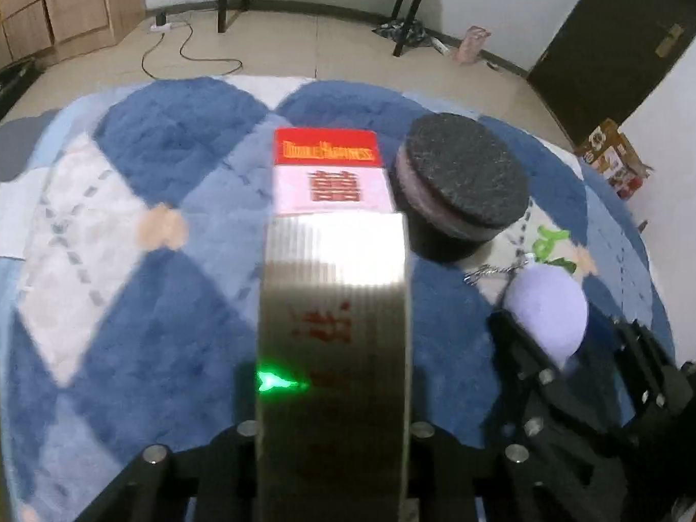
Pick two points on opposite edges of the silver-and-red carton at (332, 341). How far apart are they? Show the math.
True size ≈ 3.9 cm
Opposite edges: (257, 340), (409, 343)
Size in pixels = √((409 - 257)² + (343 - 340)²) = 152 px
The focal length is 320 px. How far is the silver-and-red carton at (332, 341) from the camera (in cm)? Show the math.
Depth = focal length × true size / size in pixels = 320 × 3.9 / 152 = 8.2 cm
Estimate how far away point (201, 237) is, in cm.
15.0
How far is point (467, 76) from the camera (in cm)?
138.3
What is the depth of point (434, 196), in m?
0.126
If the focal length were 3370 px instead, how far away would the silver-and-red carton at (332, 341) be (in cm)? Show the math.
Depth = focal length × true size / size in pixels = 3370 × 3.9 / 152 = 86.5 cm
